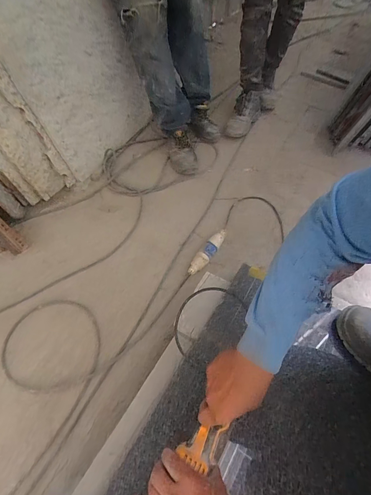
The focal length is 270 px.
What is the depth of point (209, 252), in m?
0.881
